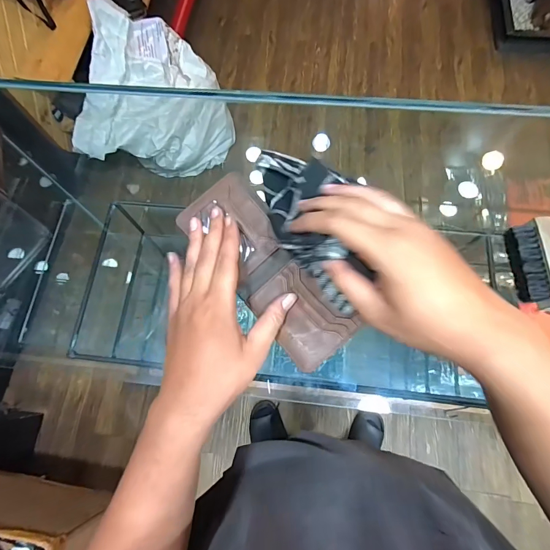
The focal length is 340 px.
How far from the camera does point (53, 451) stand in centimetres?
151.8

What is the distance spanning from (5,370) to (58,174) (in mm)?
959

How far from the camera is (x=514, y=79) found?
6.683 ft

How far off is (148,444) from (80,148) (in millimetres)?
1547

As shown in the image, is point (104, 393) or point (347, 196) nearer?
point (347, 196)

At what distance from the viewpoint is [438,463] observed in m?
1.432

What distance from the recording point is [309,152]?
200.0 cm

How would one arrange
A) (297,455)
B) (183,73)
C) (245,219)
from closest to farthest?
(245,219), (297,455), (183,73)

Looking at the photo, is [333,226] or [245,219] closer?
[333,226]

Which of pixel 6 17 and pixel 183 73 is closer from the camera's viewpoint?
pixel 6 17

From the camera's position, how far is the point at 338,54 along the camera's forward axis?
2197mm

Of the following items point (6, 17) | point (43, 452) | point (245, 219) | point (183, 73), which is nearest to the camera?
point (245, 219)

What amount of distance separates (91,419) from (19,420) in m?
0.267

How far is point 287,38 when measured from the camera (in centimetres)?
217.7

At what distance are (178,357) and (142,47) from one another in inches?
67.40

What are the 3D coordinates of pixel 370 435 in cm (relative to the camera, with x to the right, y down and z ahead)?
(37.7, 63.0, 138.3)

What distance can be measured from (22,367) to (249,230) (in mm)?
1679

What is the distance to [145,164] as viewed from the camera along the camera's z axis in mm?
1840

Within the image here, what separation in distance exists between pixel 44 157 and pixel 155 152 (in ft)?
1.865

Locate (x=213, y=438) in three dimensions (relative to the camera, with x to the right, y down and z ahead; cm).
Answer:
(-25.9, 68.8, 145.6)

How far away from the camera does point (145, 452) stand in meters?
0.305

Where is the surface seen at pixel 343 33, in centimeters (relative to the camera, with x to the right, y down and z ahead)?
(45.2, -160.8, 226.1)

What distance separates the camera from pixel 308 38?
2.184 metres
